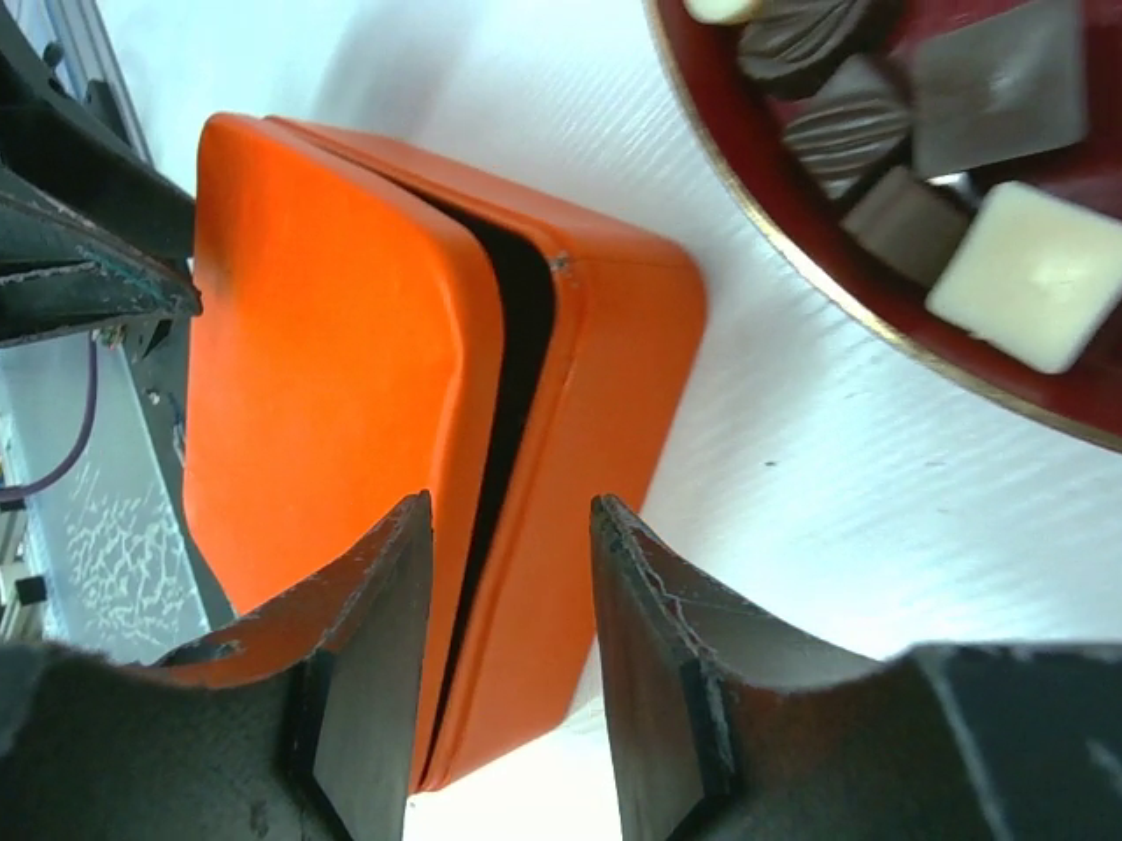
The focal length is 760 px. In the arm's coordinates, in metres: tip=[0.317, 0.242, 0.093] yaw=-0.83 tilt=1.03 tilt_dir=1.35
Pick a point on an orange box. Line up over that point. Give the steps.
Orange box: at (446, 333)
Where the gripper would land: (725, 459)
Offset right in the picture ≈ -0.026 m
Offset up in the picture ≈ 0.034 m
Picture right, in the arm's axes = (cos(yaw), sin(yaw)) = (cos(-0.83), sin(-0.83)) = (0.675, -0.738)
Picture up, in the arm's axes = (-sin(yaw), cos(yaw)) = (0.738, 0.675)
Move = offset right × picture right + offset up × picture up = -0.026 × (0.675, -0.738) + 0.034 × (0.738, 0.675) = (0.008, 0.042) m
New position = tip + move = (0.317, 0.242) + (0.008, 0.042) = (0.325, 0.284) m
Length of the move = √(0.008² + 0.042²) = 0.043 m
Lined up before the move (within 0.02 m)? 0.043 ≥ 0.02, so no
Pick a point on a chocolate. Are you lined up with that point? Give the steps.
Chocolate: at (807, 34)
Where the gripper would land: (725, 459)
Offset right in the picture ≈ 0.028 m
Offset up in the picture ≈ 0.100 m
Picture right, in the arm's axes = (cos(yaw), sin(yaw)) = (cos(-0.83), sin(-0.83)) = (0.675, -0.738)
Picture up, in the arm's axes = (-sin(yaw), cos(yaw)) = (0.738, 0.675)
Move = offset right × picture right + offset up × picture up = 0.028 × (0.675, -0.738) + 0.100 × (0.738, 0.675) = (0.093, 0.047) m
New position = tip + move = (0.317, 0.242) + (0.093, 0.047) = (0.410, 0.289) m
Length of the move = √(0.093² + 0.047²) = 0.104 m
Lined up (within 0.02 m)? 0.104 ≥ 0.02, so no
